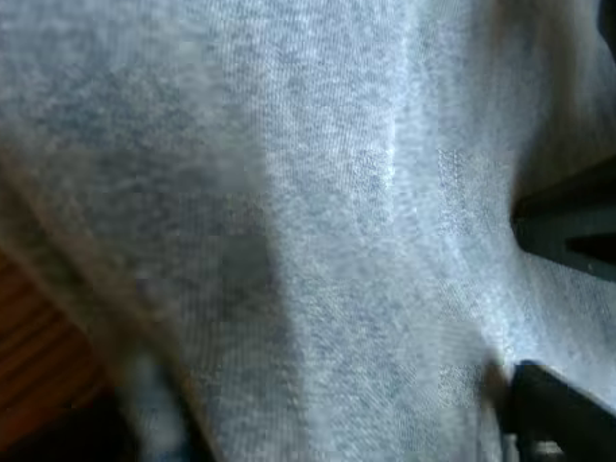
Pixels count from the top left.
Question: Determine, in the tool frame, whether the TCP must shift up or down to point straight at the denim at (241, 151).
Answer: Up

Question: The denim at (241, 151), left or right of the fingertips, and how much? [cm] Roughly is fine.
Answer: 2 centimeters left

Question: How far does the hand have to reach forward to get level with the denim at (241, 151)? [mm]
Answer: About 6 millimeters

